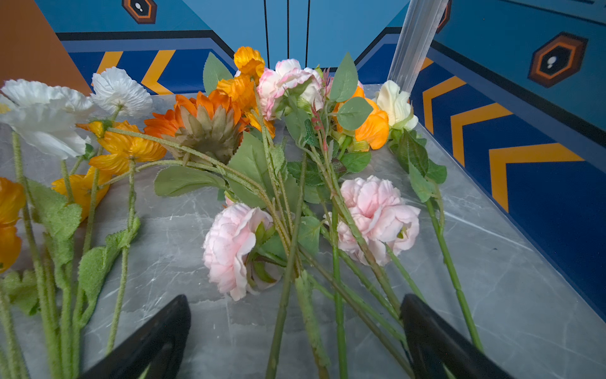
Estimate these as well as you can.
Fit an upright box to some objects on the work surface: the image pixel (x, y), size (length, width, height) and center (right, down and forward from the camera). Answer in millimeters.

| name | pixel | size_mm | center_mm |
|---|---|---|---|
| pink artificial flower | [231, 237] | [49, 36, 58] | [-47, 44, 156] |

